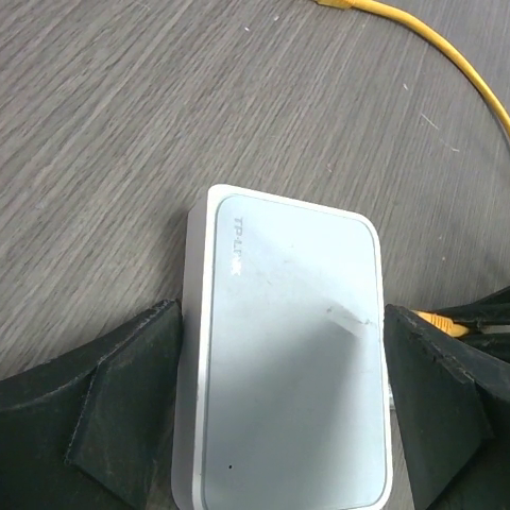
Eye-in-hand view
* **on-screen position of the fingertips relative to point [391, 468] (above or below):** above
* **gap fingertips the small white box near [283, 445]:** 4.0 cm
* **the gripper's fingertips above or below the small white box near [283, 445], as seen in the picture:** above
